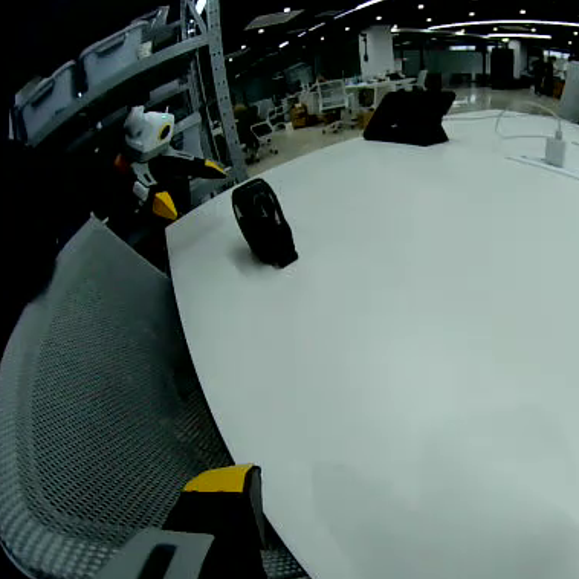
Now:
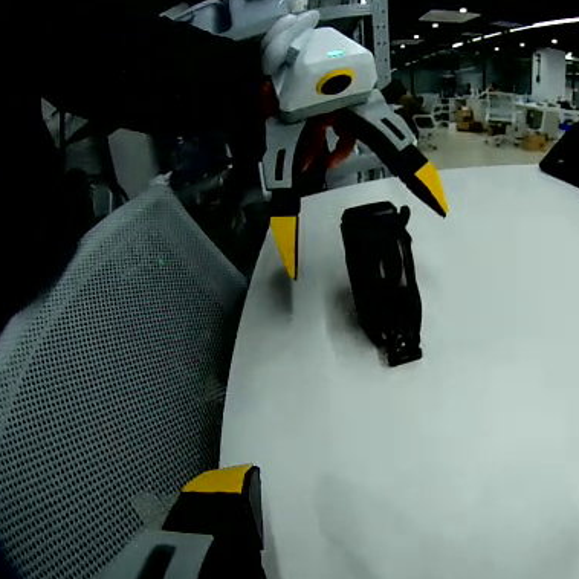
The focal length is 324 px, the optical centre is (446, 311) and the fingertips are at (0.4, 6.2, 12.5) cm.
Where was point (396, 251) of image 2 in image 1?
[269, 199]
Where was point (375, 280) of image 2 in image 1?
[260, 219]
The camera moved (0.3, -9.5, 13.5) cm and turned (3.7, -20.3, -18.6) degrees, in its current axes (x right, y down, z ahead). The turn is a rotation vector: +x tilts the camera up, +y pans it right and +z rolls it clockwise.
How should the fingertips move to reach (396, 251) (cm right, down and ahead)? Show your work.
In image 1: (269, 199)
Lens distortion: too large to triangulate
Depth by eye ≈ 20.9 cm
Right of the camera = (x - centre x) * depth / focal length = (396 - 446) * 20.9 / 324 = -3.2 cm
Down from the camera = (y - centre y) * depth / focal length = (251 - 311) * 20.9 / 324 = -3.9 cm
Offset = (right, down, depth) - fingertips = (-3.2, -3.9, 20.9) - (0.4, 6.2, 12.5) = (-3.6, -10.1, 8.4) cm
If I closed now, would that point be between the fingertips? no
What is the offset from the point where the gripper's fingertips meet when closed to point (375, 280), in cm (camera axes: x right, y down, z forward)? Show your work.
In image 1: (260, 219)
Lens distortion: too large to triangulate
Depth by eye ≈ 20.9 cm
Right of the camera ≈ -4.7 cm
Down from the camera ≈ -2.1 cm
Offset = (right, down, depth) - fingertips = (-4.7, -2.1, 20.9) - (0.4, 6.2, 12.5) = (-5.1, -8.3, 8.4) cm
If I closed now, would that point be between the fingertips? no
